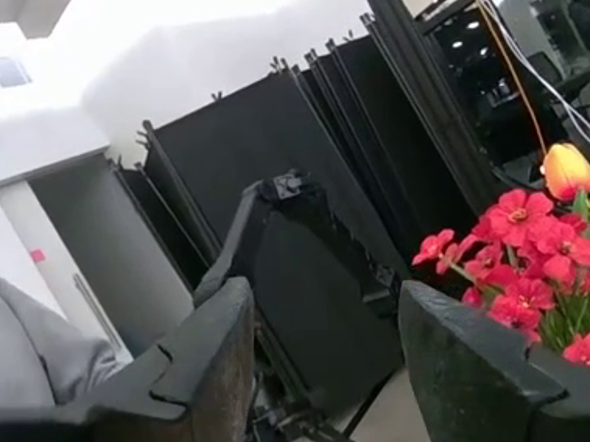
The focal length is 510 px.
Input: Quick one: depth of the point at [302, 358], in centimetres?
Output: Around 261.7 centimetres
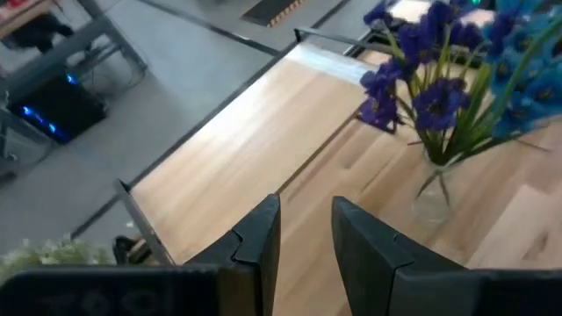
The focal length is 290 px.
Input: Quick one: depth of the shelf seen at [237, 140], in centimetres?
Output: Around 43.7 centimetres
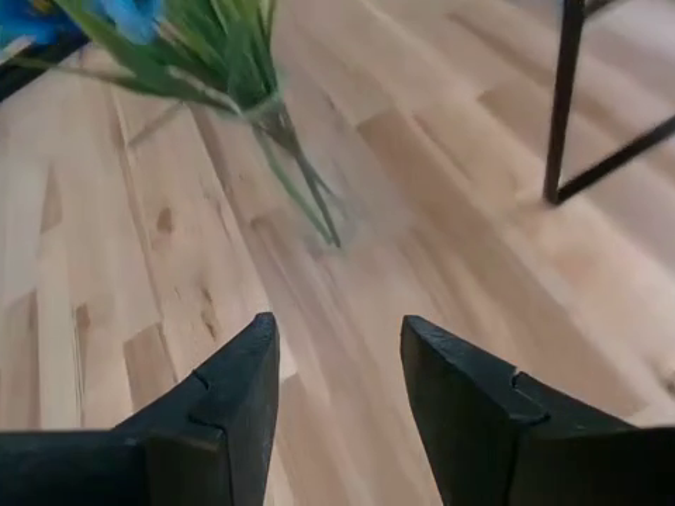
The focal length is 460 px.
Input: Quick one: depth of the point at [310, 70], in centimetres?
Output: Around 46.6 centimetres
